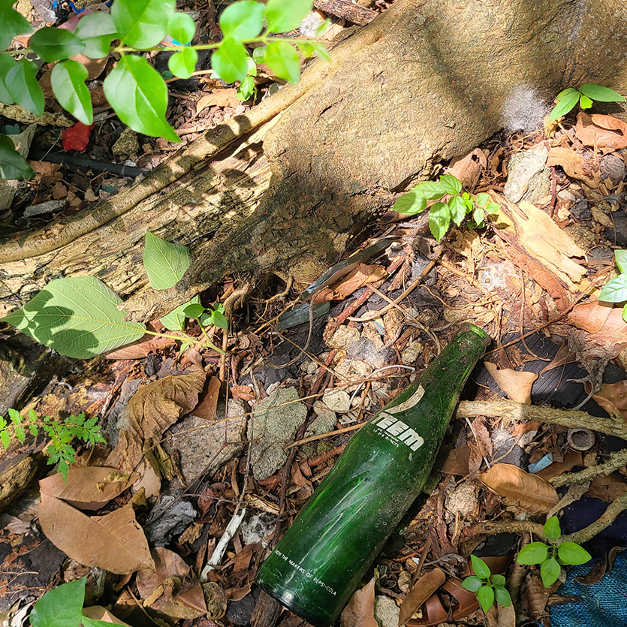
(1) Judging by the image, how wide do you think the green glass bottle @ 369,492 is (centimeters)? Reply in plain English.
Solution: The green glass bottle @ 369,492 is roughly 6.6cm across.
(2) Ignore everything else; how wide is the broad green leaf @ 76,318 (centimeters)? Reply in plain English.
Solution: A gripper closing on the broad green leaf @ 76,318 needs an opening of about 7.2cm.
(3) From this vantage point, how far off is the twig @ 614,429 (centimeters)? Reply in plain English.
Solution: The twig @ 614,429 has a depth from the camera of 57.7cm.
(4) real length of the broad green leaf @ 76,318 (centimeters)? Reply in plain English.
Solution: Measured along its longest side, the broad green leaf @ 76,318 is about 12.1cm.
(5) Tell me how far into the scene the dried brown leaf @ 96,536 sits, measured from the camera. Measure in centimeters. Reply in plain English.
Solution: The dried brown leaf @ 96,536 lies at roughly 61.4cm from the camera.
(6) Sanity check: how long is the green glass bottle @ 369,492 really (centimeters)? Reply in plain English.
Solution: The longest visible dimension of the green glass bottle @ 369,492 is 26.3cm.
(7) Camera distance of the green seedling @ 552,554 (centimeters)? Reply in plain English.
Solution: The camera is separated from the green seedling @ 552,554 by 55.5cm.
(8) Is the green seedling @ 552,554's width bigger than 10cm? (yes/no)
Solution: no
